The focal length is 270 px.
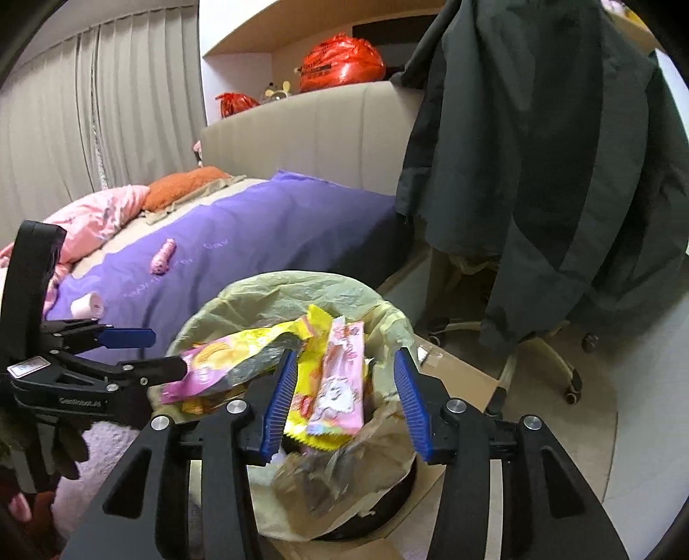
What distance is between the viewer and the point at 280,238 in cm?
48.5

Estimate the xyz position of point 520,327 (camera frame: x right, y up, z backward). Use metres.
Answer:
(0.289, -0.062, -0.367)

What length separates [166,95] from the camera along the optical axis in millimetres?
1420

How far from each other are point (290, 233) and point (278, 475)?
17.38 inches

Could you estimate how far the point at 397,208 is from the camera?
585 millimetres

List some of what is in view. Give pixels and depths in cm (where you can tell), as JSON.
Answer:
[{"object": "dark jacket", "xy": [538, 172], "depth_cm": 27.3}, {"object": "yellow-green bag", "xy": [263, 293], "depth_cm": 28.4}, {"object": "white cat", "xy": [340, 379], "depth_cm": 18.5}, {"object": "purple cover", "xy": [259, 233], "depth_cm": 52.3}, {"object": "wheeled chair", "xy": [572, 378]}, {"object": "pink roll", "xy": [88, 305]}]

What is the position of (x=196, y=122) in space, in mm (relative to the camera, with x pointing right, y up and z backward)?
(-1335, 1502, -1765)

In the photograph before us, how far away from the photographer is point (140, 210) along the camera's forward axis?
0.89 meters

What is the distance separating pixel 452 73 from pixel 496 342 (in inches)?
19.82

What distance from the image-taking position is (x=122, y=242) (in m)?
0.68

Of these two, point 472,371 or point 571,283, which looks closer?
point 571,283

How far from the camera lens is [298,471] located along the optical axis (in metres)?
0.12

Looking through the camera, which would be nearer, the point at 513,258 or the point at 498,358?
the point at 513,258

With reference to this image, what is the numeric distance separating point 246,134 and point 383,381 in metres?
1.24

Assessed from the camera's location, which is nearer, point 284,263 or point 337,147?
point 284,263

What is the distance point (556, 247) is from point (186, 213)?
0.99m

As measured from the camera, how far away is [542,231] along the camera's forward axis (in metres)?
0.29

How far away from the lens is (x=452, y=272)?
1.11 m
